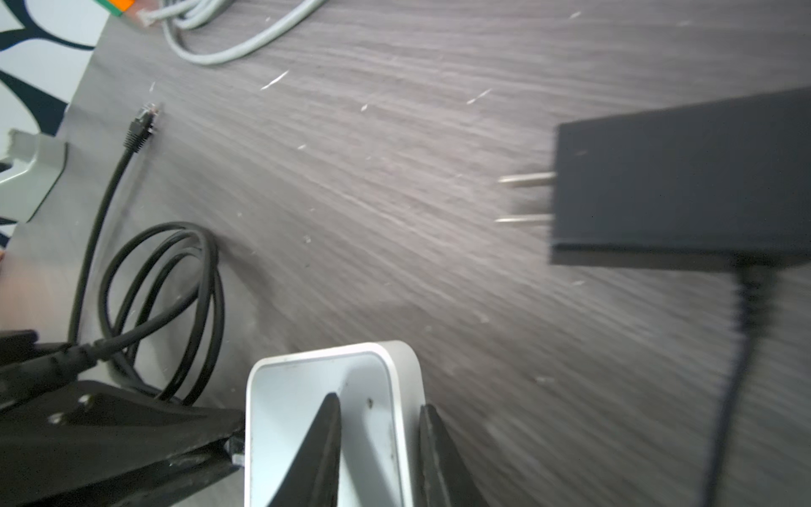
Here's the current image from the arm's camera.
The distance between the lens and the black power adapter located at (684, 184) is 2.6 inches.
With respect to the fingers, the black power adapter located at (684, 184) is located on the right.
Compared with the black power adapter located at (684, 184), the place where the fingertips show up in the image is lower.
